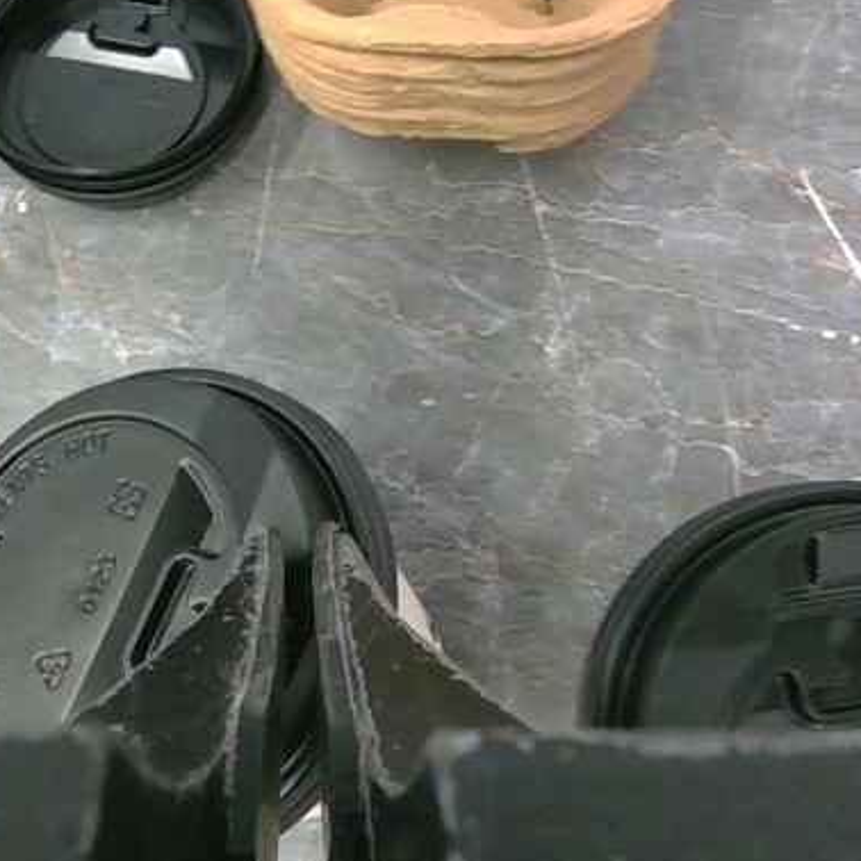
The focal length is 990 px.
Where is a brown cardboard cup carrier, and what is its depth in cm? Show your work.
Pixel: (461, 12)
Opposite edges: (258, 21), (663, 21)
Size in the image = 663 - 258 = 405 px
Actual size ≈ 9.5 cm
Depth = focal length × actual size / size in the image = 990 × 9.5 / 405 = 23.2 cm
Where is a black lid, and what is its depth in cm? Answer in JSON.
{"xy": [843, 604], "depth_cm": 15.4}
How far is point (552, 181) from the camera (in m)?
0.299
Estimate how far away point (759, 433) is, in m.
0.277
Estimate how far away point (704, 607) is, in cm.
15.5
